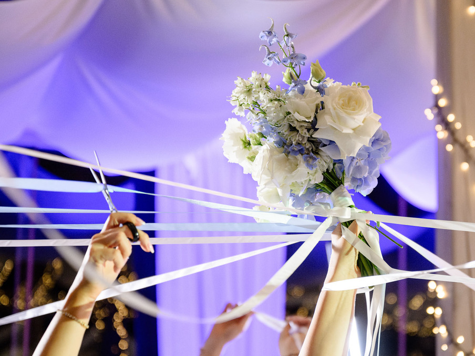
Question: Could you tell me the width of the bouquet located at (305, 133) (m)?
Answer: 0.219 metres.

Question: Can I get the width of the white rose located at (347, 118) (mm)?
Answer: 100 millimetres.

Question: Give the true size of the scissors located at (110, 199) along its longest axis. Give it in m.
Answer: 0.140 metres.

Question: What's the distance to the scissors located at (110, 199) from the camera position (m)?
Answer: 0.751 metres.

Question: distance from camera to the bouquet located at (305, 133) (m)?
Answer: 0.781 metres.

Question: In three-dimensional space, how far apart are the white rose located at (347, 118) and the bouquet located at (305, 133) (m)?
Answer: 0.068 metres.

